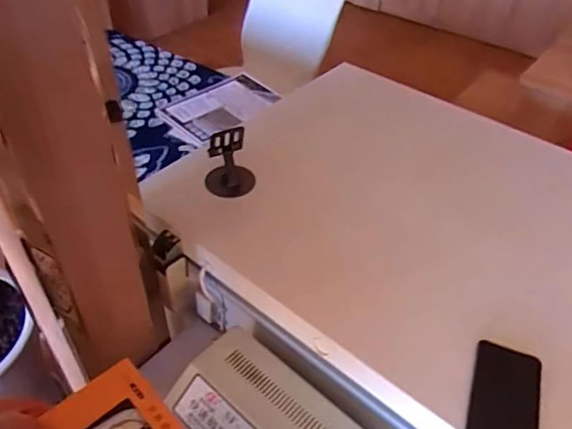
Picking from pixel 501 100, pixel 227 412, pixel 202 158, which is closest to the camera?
pixel 227 412

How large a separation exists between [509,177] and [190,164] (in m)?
0.59

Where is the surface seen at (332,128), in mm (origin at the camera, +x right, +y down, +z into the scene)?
(84, -157, 926)

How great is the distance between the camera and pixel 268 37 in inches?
79.24

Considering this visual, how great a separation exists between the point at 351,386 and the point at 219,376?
17.7cm

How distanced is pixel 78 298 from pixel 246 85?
0.75m

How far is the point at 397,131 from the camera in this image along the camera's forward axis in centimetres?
92.4

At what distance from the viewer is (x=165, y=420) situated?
1.449ft

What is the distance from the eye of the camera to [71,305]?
2.443ft

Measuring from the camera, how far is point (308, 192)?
35.19 inches

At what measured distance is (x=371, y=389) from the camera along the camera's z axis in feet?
2.17

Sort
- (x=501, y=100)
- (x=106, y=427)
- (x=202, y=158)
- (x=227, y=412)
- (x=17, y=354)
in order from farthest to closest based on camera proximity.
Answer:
(x=501, y=100) → (x=17, y=354) → (x=202, y=158) → (x=227, y=412) → (x=106, y=427)

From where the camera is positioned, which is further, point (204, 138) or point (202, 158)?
point (204, 138)

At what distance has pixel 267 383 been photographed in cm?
68.3

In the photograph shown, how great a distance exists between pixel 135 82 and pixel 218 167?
60.6 cm

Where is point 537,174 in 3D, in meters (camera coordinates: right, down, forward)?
(0.475, -0.076, 0.975)

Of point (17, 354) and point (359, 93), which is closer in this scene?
point (359, 93)

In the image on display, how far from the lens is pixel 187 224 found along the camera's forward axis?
867 millimetres

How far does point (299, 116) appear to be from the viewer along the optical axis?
951 mm

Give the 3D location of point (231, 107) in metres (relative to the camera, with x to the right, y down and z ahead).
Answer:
(-0.135, -0.267, 1.248)

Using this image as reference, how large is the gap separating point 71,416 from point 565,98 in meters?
1.41

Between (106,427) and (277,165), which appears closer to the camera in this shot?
(106,427)

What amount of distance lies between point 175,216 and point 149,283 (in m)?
0.13
